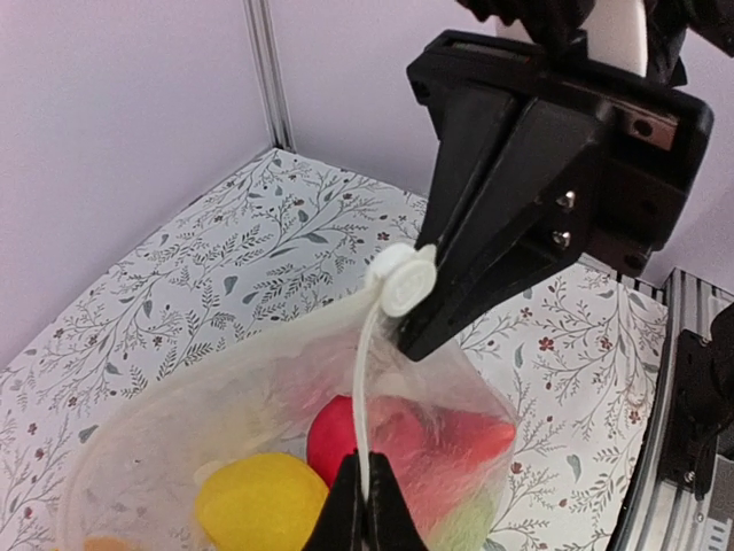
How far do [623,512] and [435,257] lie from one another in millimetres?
354

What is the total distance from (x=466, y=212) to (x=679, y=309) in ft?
1.619

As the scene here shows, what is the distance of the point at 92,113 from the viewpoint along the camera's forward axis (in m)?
0.410

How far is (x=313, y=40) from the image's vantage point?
0.557 metres

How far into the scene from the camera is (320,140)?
69.7 cm

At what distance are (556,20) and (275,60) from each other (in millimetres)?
656

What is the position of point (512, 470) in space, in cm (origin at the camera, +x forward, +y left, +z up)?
(30.4, -13.3, -17.9)

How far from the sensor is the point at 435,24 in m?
0.438

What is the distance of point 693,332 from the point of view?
1.189 ft

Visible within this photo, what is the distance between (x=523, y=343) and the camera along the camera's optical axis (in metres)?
0.392

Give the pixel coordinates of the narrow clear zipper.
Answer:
(360, 392)

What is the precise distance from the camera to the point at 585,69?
9.2cm

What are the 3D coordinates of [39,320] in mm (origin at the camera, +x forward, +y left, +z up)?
(439, 480, -74)

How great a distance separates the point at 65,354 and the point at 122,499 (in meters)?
0.225

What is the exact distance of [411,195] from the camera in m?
0.573

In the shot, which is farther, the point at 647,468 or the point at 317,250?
the point at 317,250

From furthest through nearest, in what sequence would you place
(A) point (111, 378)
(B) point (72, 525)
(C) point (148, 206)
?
1. (C) point (148, 206)
2. (A) point (111, 378)
3. (B) point (72, 525)

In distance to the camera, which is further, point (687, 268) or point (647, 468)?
point (687, 268)
